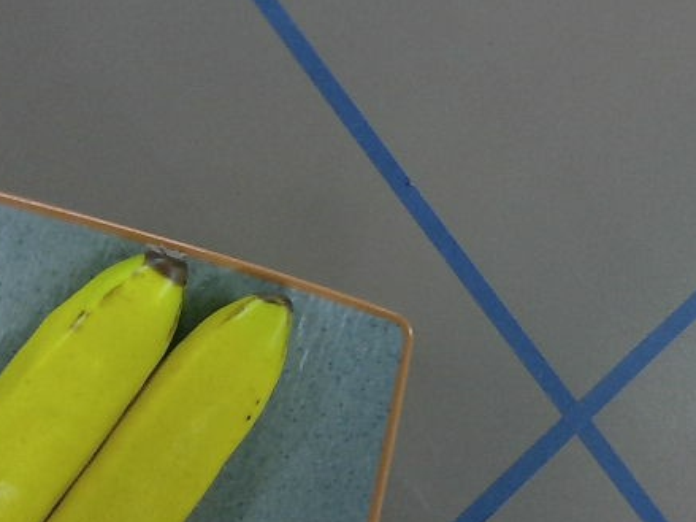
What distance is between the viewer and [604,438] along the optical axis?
0.346 meters

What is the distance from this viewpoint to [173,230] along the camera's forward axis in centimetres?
31.1

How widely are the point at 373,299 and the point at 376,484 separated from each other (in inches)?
3.73

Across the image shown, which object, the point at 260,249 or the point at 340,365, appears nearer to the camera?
the point at 340,365

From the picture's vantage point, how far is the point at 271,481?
0.264m

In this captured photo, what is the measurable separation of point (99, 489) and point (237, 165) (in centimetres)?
15.1

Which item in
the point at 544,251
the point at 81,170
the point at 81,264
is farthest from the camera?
the point at 544,251

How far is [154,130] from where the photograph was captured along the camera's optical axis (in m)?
0.316

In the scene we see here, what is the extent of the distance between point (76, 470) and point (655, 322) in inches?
10.75

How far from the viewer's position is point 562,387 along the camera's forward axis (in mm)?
344

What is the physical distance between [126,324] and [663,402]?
0.260 meters

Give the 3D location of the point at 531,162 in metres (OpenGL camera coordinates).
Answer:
(0.089, 0.047, -0.359)

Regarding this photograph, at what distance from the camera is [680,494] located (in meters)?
0.351

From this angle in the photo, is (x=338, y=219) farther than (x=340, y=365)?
Yes

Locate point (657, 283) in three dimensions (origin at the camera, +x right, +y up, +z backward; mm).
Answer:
(152, -11, -366)

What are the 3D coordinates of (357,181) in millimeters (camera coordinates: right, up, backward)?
(4, 36, -335)

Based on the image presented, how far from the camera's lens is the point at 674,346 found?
0.363m

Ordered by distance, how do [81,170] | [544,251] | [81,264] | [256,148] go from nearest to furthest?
1. [81,264]
2. [81,170]
3. [256,148]
4. [544,251]

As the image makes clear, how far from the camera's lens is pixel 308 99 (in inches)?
13.23

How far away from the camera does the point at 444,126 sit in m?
0.351

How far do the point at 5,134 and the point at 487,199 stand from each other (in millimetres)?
214

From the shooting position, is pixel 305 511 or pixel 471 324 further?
pixel 471 324

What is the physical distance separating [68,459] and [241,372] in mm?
60
